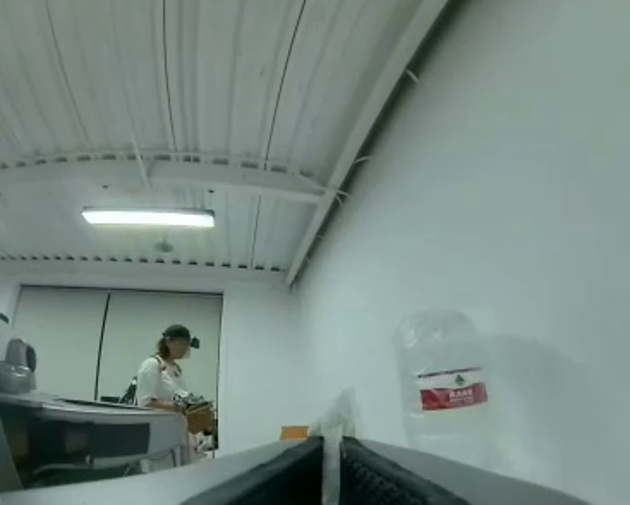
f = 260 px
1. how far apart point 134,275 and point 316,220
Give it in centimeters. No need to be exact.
Just about 278 cm.
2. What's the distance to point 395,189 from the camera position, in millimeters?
I'd estimate 1506 mm.
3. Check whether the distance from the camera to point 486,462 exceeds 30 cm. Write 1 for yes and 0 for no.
1
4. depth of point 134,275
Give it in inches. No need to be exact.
Maybe 133 in.
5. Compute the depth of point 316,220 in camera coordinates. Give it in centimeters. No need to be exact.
Maybe 254 cm.
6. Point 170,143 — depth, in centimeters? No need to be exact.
Roughly 193 cm.
